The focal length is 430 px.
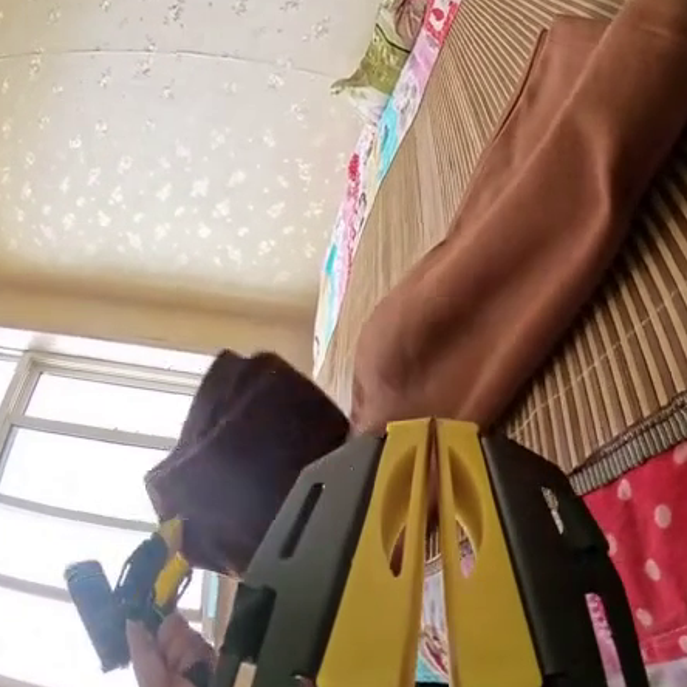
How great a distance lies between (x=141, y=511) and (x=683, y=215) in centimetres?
247.8

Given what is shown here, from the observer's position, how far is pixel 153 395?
2.581m

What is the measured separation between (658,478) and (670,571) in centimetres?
3.7

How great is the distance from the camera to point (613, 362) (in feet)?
0.574

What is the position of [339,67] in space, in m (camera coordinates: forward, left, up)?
(1.552, 0.055, 1.074)

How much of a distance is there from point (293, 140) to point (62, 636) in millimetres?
2528

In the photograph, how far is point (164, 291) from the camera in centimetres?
257.7

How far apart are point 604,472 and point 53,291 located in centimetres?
309.3

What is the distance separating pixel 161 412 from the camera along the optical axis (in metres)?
2.512

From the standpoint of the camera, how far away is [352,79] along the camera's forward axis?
1.419 meters

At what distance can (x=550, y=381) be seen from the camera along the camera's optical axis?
8.81 inches

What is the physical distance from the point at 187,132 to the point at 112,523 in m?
1.901

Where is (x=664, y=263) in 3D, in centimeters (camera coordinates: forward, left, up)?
(15.5, -13.5, 4.1)

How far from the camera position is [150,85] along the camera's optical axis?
1.631m

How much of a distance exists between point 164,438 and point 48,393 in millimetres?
870

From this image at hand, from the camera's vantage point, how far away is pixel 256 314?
2667mm

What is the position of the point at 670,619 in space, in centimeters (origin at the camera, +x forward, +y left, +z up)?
(11.1, -12.4, -10.2)

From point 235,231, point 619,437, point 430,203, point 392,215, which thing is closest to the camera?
point 619,437

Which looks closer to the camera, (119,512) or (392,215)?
(392,215)

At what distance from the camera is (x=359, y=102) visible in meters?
1.430

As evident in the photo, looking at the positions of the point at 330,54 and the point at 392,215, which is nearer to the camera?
the point at 392,215

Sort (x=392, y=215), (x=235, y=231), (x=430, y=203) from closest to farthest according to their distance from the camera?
1. (x=430, y=203)
2. (x=392, y=215)
3. (x=235, y=231)

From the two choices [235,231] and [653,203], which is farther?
[235,231]
